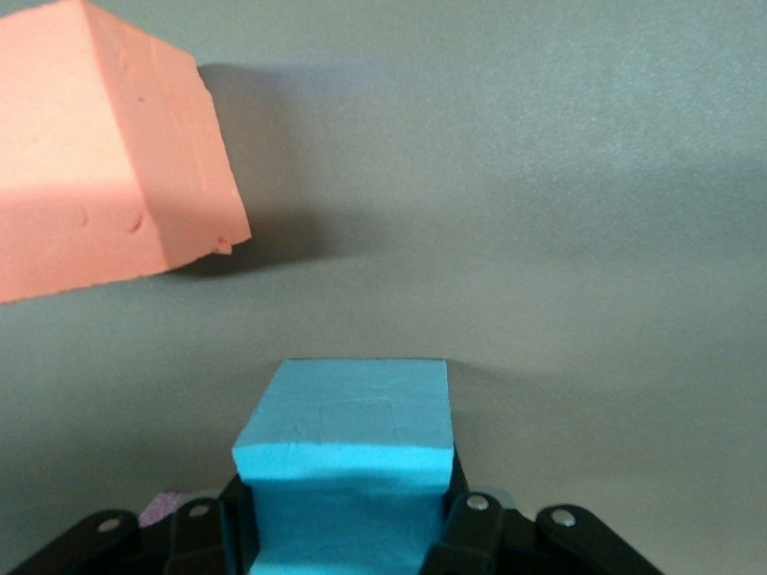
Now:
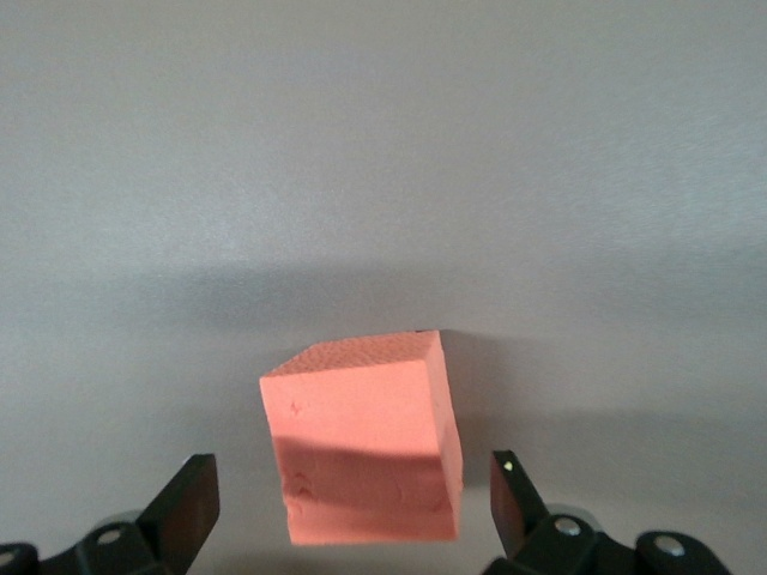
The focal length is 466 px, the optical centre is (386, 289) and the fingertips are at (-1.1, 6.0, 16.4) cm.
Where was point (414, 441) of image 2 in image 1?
[87, 133]
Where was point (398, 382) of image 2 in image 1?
[44, 40]
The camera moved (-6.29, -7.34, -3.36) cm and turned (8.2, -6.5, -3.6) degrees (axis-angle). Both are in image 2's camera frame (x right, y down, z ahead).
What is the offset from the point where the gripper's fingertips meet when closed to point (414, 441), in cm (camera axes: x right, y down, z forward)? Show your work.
In image 1: (87, 133)
Lens distortion: small
Without the rotation = (87, 133) rotated by (-8.2, 6.5, 3.6) degrees = (173, 196)
Parallax in y = 196 - 441 = -245 px
Pixels from centre = 196 - 289 = -93 px
Depth = (focal length · move down - pixels from centre · move ahead) / parallax = (466 · (-7.34) - (-93) · (-3.36)) / (-245) = (-3420.44 - 312.48) / (-245) = -3732.92 / (-245) = 15.2 cm
Right of the camera = (x - centre x) · depth / focal length = (414 - 386) · 15.2 / 466 = 0.9 cm
Down from the camera = (y - centre y) · depth / focal length = (441 - 289) · 15.2 / 466 = 5.0 cm
From the fingertips = (right, down, depth) - fingertips = (0.9, 5.0, 15.2) - (-1.1, 6.0, 16.4) = (2.0, -1.0, -1.2) cm
Between the fingers? maybe
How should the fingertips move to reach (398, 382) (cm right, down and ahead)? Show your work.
In image 1: (44, 40)
Lens distortion: small
Without the rotation = (44, 40) rotated by (-8.2, 6.5, 3.6) degrees = (149, 117)
Parallax in y = 117 - 382 = -265 px
Pixels from centre = 117 - 289 = -172 px
Depth = (focal length · move down - pixels from centre · move ahead) / parallax = (466 · (-7.34) - (-172) · (-3.36)) / (-265) = (-3420.44 - 577.92) / (-265) = -3998.36 / (-265) = 15.1 cm
Right of the camera = (x - centre x) · depth / focal length = (398 - 386) · 15.1 / 466 = 0.4 cm
Down from the camera = (y - centre y) · depth / focal length = (382 - 289) · 15.1 / 466 = 3.0 cm
From the fingertips = (right, down, depth) - fingertips = (0.4, 3.0, 15.1) - (-1.1, 6.0, 16.4) = (1.5, -3.0, -1.3) cm
Between the fingers? no
